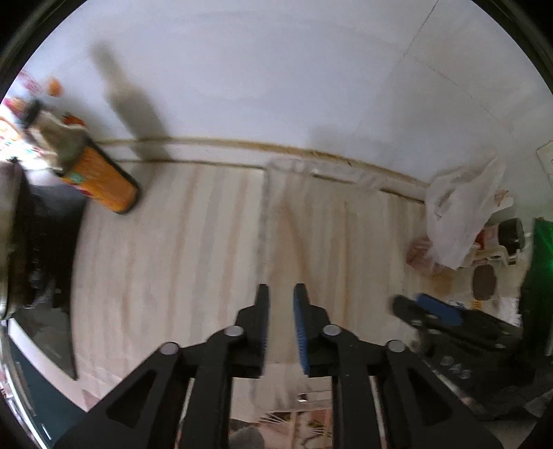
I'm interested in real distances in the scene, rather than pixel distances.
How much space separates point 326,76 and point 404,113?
96 mm

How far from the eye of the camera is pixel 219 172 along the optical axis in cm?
30.5

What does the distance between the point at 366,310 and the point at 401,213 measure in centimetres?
17.4

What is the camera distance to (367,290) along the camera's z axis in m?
0.289

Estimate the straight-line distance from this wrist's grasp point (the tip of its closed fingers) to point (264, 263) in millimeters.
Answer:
154

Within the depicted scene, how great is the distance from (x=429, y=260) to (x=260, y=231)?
0.276 meters

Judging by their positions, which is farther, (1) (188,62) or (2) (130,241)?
(2) (130,241)

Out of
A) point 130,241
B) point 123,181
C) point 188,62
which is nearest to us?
point 188,62

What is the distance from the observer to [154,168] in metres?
0.298

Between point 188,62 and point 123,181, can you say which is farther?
point 123,181

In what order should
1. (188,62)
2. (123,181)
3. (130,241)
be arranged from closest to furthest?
(188,62), (123,181), (130,241)

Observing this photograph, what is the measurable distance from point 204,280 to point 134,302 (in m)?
0.122

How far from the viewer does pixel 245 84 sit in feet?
0.570

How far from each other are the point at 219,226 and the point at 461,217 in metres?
0.335

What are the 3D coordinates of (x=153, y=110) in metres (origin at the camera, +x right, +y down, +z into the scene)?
(-0.161, -0.160, 0.204)

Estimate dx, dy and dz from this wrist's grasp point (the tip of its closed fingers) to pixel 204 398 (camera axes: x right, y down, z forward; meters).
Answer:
(-0.020, 0.011, -0.087)

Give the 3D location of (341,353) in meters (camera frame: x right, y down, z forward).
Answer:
(0.022, 0.042, 0.064)

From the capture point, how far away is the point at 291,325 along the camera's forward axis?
0.884 ft

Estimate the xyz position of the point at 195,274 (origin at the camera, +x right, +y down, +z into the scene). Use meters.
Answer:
(-0.114, 0.055, 0.272)

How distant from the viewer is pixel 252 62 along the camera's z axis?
146mm

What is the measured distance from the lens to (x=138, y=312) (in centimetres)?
24.9

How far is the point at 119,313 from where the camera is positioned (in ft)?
0.800

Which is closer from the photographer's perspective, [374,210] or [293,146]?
[293,146]

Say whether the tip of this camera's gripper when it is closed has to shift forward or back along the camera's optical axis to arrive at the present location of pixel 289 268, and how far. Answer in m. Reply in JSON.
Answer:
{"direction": "forward", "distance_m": 0.154}

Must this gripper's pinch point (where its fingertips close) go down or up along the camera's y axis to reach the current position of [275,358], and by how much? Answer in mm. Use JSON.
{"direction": "down", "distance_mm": 136}

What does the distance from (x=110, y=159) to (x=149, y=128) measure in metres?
0.080

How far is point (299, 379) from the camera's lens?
25.3cm
